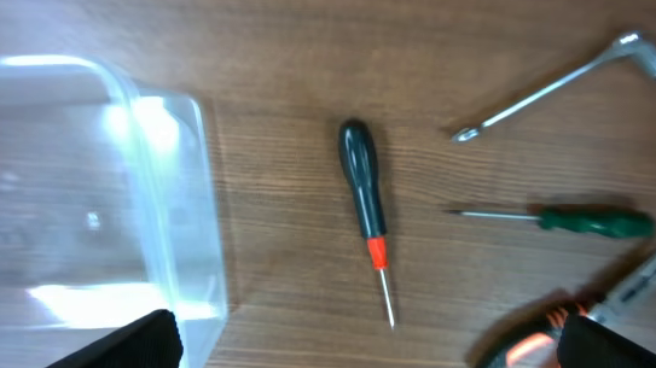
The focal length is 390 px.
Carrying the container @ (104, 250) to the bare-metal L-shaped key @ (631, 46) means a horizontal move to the right in the frame.
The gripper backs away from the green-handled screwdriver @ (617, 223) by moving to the left.
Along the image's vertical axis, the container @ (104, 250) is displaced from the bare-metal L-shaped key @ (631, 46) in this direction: down.
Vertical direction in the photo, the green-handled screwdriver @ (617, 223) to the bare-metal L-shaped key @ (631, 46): up.
